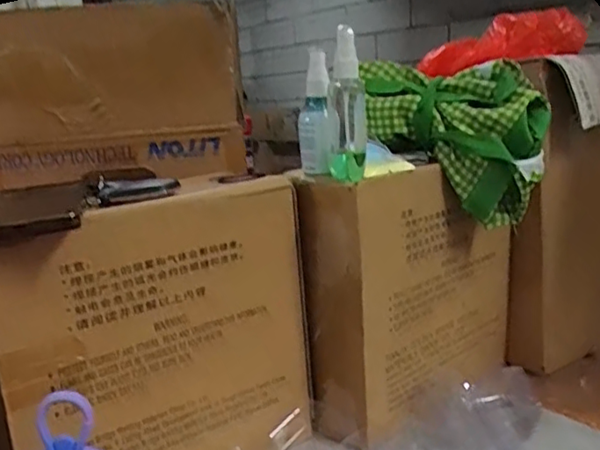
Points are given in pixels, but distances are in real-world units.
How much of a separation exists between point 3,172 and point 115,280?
1.278ft

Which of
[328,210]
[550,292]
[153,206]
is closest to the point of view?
[153,206]

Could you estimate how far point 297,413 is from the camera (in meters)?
0.61

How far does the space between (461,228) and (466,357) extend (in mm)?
162

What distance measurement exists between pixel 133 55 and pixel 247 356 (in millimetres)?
355

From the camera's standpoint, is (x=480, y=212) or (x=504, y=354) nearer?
(x=480, y=212)

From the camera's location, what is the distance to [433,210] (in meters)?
0.63

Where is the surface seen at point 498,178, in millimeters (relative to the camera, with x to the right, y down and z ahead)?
(203, -47, 619)

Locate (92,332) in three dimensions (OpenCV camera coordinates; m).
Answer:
(-0.167, 0.087, 0.487)

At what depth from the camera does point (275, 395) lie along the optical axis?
23.64 inches

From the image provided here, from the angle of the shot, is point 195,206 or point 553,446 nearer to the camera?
point 195,206

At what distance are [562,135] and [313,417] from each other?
1.452 feet

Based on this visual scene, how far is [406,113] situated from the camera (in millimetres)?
658

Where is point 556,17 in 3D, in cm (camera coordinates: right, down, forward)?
(31.3, -25.4, 74.0)

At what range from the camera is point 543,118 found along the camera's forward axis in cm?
61.0

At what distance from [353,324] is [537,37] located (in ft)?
1.42

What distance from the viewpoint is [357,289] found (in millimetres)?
578

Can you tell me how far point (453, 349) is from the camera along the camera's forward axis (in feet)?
2.29

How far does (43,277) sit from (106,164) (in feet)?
1.06

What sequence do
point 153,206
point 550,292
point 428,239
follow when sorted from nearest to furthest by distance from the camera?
point 153,206 → point 428,239 → point 550,292

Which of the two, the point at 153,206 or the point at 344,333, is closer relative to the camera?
the point at 153,206

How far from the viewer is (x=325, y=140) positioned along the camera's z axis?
597mm

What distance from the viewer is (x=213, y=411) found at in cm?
56.5
